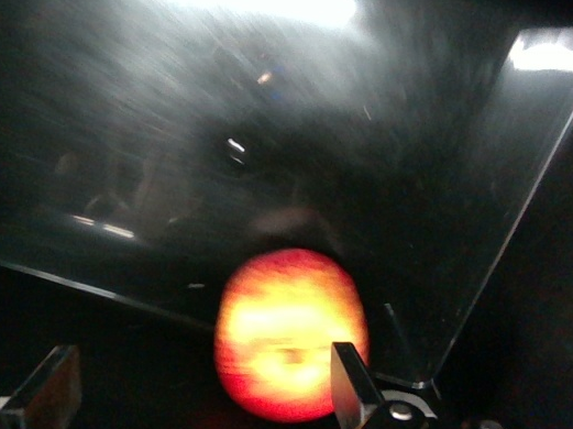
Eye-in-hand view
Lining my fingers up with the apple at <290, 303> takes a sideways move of 1.4in to the right.
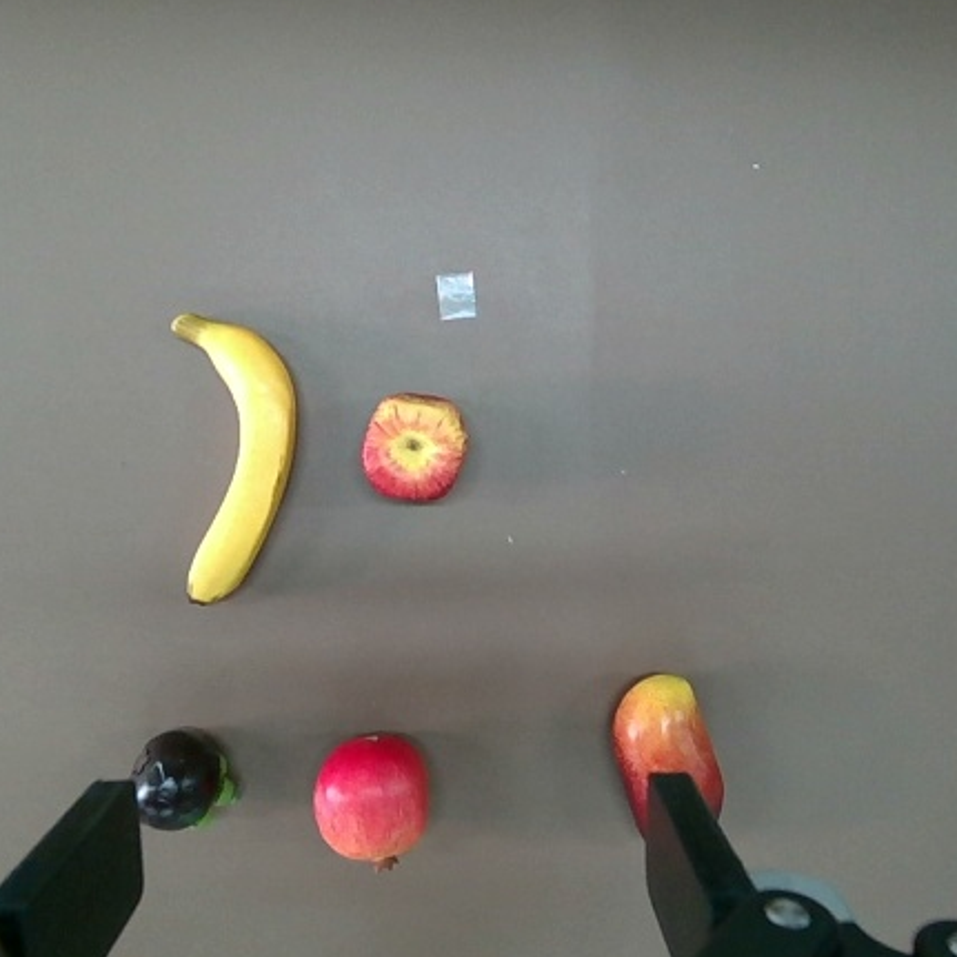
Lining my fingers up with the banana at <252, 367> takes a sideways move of 4.7in to the left.
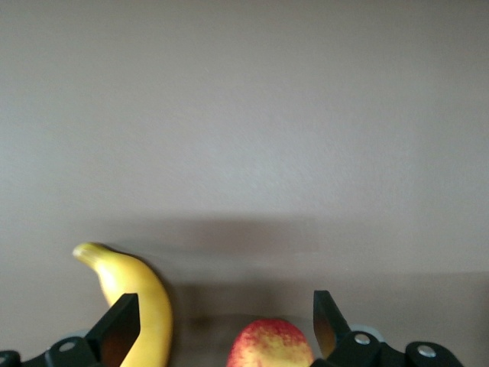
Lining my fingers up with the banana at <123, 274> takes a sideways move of 3.4in to the left.
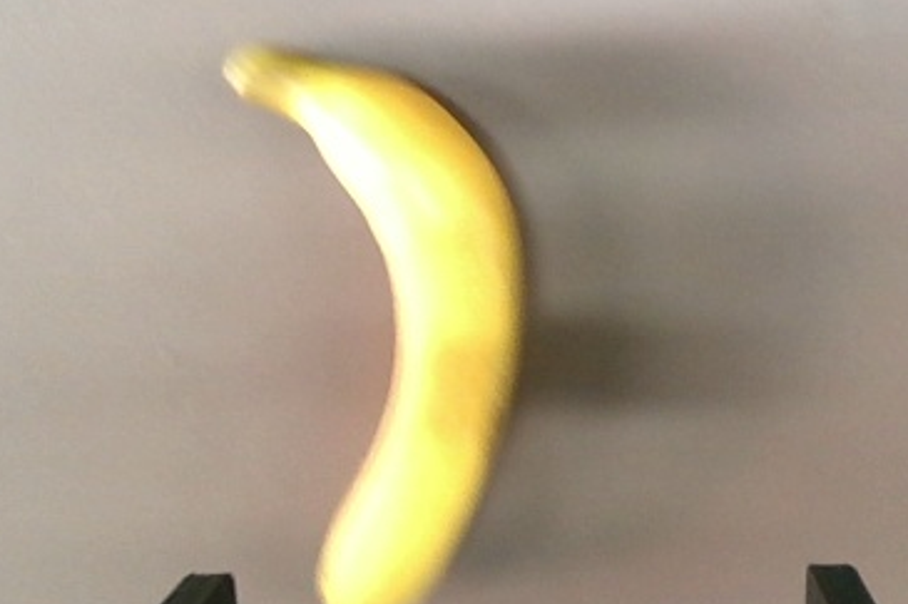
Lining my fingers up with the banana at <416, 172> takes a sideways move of 1.5in to the left.
